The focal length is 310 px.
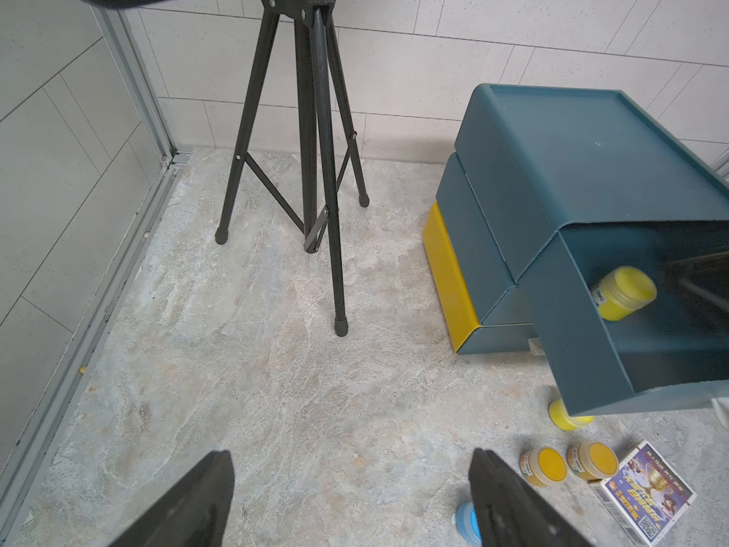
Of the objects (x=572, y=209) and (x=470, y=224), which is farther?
(x=470, y=224)

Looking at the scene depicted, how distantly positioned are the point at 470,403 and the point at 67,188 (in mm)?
564

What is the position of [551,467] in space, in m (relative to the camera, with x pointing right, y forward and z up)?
(0.188, 0.309, -0.183)

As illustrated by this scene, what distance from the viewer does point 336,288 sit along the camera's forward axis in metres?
0.358

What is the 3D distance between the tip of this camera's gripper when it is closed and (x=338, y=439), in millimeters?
261

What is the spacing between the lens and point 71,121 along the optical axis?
0.389m

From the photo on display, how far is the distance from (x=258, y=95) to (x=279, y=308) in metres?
0.232

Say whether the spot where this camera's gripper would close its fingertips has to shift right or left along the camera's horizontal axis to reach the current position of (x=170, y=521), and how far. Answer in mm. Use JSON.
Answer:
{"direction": "left", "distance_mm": 37}

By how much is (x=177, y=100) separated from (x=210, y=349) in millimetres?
435

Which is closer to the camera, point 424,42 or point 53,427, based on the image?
point 53,427

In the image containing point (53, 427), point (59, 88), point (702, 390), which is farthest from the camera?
point (59, 88)

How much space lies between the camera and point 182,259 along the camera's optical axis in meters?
0.434

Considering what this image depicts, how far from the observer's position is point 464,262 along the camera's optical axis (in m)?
0.368

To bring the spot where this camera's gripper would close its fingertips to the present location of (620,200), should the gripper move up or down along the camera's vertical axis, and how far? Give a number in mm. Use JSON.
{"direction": "up", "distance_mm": 105}

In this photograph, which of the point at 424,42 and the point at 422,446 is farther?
the point at 424,42

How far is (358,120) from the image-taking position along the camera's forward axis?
580 millimetres

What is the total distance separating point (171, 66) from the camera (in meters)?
0.500

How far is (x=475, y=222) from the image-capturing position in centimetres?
33.7

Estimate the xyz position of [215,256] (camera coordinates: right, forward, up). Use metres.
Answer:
(-0.220, 0.442, 0.022)

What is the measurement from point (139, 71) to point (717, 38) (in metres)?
0.899

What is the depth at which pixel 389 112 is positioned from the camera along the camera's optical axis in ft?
1.873

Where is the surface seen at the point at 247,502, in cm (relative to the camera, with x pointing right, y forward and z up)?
(-11.4, 28.5, -20.9)

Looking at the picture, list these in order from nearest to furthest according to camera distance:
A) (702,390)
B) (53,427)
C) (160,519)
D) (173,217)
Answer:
1. (160,519)
2. (702,390)
3. (53,427)
4. (173,217)

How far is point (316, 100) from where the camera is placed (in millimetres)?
266

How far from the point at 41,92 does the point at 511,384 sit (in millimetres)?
646

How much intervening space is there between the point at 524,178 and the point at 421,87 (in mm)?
359

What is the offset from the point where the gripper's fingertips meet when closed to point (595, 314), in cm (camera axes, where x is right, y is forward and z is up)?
(15.5, 11.3, 2.9)
